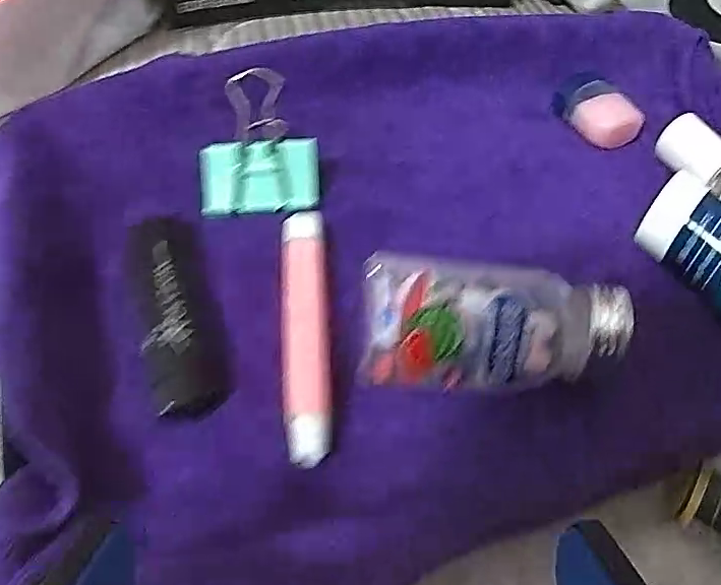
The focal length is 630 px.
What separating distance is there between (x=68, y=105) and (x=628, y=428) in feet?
0.813

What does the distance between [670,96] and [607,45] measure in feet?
0.139

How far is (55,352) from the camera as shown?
7.08 inches

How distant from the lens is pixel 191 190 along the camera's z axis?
24.2cm

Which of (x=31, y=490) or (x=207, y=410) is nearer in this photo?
(x=31, y=490)

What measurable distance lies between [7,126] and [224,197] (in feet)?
0.330

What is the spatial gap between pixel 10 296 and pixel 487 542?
166 millimetres

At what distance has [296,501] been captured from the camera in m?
0.170

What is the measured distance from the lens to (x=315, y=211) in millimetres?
237

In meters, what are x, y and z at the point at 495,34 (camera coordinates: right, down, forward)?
(0.064, -0.124, 0.274)

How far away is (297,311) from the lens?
191 mm

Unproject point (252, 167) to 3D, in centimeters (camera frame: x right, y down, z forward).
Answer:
(-4.0, -4.8, 22.9)

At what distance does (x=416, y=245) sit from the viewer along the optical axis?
228mm

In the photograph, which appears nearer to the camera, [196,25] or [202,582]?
[202,582]

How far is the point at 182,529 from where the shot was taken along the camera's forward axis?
0.535 ft

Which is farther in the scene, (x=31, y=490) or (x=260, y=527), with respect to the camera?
(x=260, y=527)

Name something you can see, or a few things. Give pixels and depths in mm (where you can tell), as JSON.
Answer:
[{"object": "black ribbed cylinder", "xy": [178, 322], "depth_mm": 193}, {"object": "purple fleece towel", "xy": [491, 460], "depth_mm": 180}, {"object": "small pink eraser-like block", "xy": [605, 119], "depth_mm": 259}, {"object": "mint-green metal binder clip", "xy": [259, 177], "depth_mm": 231}, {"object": "clear plastic bottle", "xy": [488, 322]}]

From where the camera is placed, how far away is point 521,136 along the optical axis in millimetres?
269
